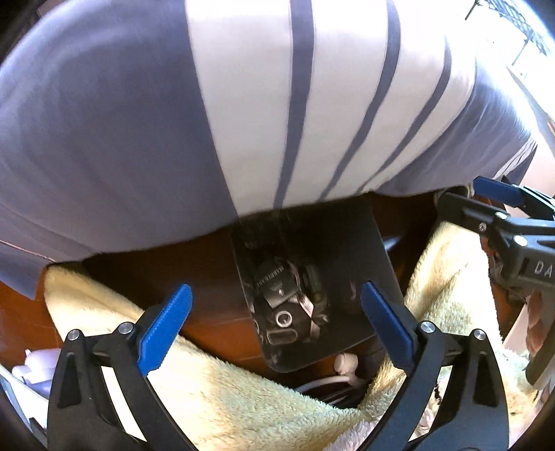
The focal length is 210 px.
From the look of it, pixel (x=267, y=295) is four hundred twenty-one millimetres from the camera.
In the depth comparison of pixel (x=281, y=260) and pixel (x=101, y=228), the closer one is pixel (x=101, y=228).
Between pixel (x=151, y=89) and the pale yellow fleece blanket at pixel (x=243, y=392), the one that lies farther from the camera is the pale yellow fleece blanket at pixel (x=243, y=392).
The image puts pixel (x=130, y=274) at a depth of three hundred forty-four millimetres.
